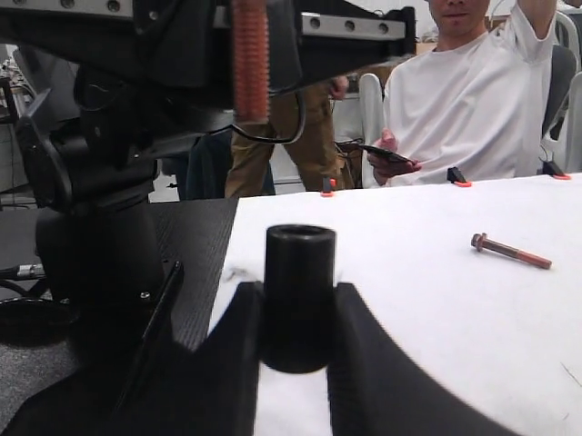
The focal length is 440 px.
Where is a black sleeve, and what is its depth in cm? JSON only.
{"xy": [298, 289], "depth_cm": 11.0}
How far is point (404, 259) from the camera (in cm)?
46.2
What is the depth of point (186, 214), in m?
0.614
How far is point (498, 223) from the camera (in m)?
0.530
